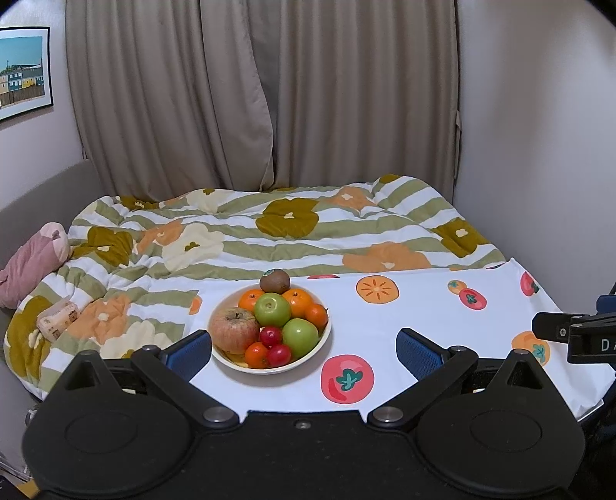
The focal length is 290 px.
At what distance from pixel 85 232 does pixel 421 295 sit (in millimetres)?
1320

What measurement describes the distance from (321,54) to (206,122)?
662 millimetres

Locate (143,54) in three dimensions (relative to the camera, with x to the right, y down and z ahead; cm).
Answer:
(-82.3, -109.2, 100.0)

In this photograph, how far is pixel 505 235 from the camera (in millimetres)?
1072

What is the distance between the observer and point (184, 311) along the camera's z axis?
789 mm

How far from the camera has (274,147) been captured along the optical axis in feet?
4.400

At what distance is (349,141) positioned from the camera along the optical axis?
1400 mm

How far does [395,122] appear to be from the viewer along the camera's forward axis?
1325 millimetres

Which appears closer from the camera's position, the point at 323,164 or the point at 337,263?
the point at 337,263

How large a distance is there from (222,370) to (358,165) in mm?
1362

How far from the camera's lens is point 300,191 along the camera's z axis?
1430 millimetres

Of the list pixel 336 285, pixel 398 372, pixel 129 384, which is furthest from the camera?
pixel 336 285

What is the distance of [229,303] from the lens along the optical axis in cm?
49.2

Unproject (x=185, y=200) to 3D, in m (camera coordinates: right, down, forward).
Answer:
(-0.634, -0.354, 1.434)

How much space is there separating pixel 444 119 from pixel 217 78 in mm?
1188

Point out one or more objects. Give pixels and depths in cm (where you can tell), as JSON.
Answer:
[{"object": "pink cushion", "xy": [31, 265]}, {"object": "flowered quilt", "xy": [270, 239], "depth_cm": 107.6}, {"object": "green apple", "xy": [272, 310], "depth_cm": 40.2}, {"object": "table", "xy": [404, 319], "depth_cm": 46.8}, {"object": "kiwi", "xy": [274, 281], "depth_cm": 46.6}, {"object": "large reddish apple", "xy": [235, 330], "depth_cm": 38.4}]

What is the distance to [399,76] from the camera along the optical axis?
117.8cm

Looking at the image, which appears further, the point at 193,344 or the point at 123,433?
the point at 193,344
